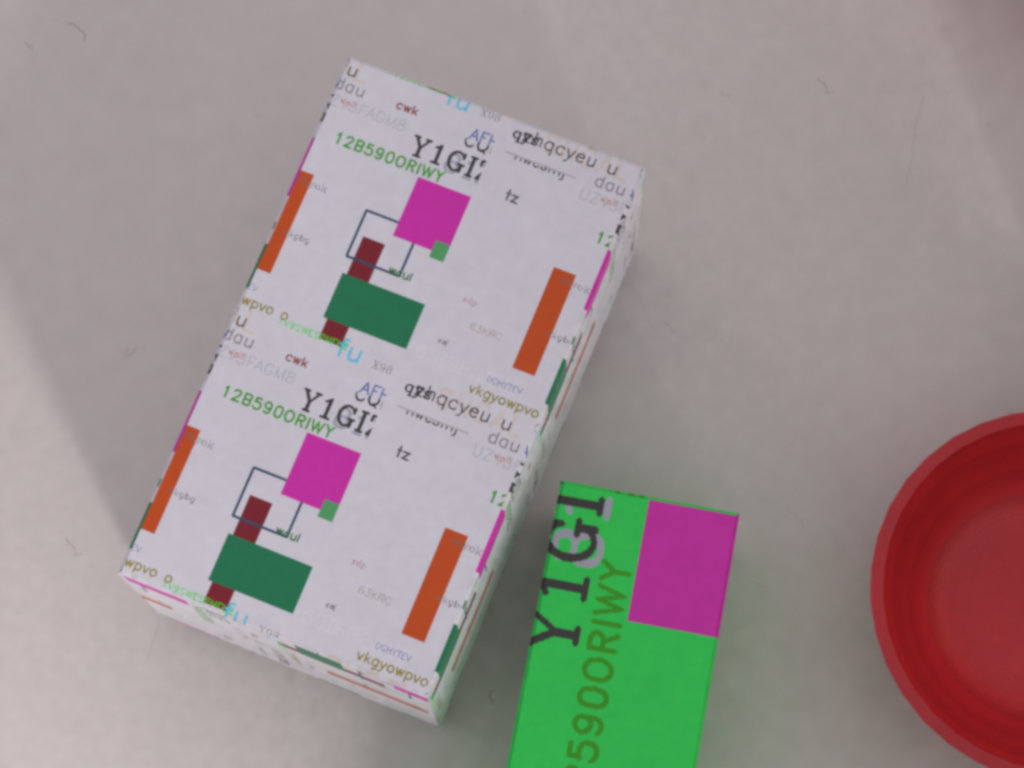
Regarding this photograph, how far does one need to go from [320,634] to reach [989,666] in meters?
0.164

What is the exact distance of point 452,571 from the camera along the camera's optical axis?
0.524 metres

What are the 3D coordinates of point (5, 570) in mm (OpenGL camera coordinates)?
(-123, -45, -588)

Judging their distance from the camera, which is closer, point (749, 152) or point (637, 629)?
point (637, 629)

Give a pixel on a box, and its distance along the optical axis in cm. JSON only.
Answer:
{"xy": [389, 391], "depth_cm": 53.4}

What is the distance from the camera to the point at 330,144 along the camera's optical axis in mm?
548

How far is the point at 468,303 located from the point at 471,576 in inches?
2.42

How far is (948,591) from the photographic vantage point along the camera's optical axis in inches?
22.81

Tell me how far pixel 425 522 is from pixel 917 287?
152 mm

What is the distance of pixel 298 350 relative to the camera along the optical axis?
0.537 meters

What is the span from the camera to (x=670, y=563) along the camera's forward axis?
0.548 meters

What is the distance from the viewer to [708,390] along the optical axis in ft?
1.956

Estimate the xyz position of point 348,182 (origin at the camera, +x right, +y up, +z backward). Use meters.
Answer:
(-0.037, 0.046, -0.546)

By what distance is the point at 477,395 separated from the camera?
53.4 cm

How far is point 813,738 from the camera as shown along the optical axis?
0.575m

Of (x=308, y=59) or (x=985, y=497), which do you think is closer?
(x=985, y=497)

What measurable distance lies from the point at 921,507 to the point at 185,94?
213mm

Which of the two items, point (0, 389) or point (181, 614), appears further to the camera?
point (0, 389)
